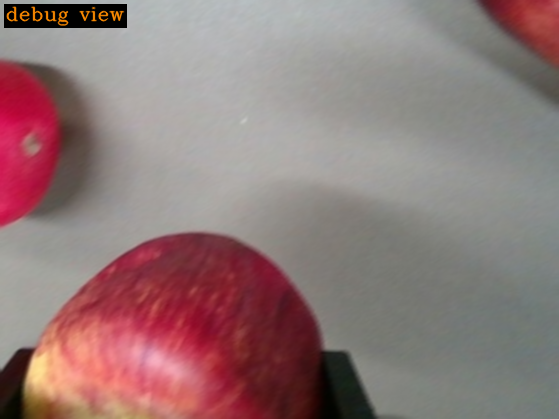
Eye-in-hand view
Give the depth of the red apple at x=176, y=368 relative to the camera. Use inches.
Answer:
5
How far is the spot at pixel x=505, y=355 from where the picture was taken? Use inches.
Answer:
11
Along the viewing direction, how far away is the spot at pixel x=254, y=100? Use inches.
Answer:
10
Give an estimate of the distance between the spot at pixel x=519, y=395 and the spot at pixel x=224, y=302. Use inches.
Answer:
8
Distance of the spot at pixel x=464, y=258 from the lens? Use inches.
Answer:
10
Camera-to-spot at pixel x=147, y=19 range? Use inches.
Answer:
10
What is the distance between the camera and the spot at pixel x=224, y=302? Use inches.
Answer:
5
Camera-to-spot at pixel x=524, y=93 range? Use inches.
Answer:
10
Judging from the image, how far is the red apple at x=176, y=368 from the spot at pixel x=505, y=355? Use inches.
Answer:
8
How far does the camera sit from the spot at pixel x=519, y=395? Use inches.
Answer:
11
